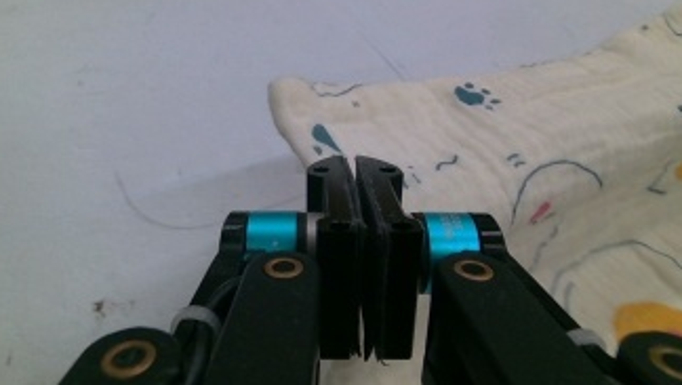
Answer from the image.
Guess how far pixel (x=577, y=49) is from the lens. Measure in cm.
Looks like 28.6 centimetres.
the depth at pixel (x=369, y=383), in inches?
Approximately 5.6 inches.
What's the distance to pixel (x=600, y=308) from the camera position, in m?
0.174 metres from the camera.
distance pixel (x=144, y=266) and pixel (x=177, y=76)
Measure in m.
Looks like 0.100 metres.
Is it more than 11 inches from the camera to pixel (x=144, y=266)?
no
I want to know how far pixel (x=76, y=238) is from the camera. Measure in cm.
15.2 centimetres, roughly.
